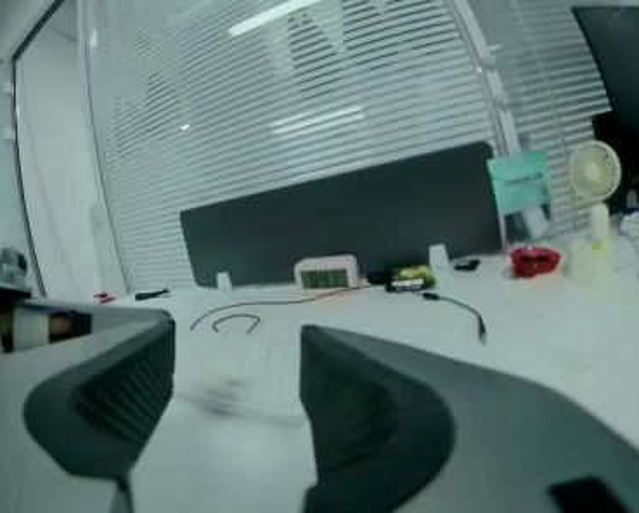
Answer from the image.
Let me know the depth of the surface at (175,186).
About 27.5 in.

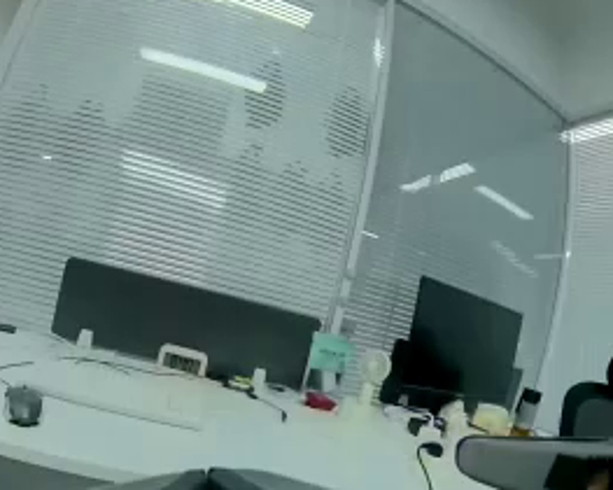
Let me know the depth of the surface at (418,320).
About 44.8 in.

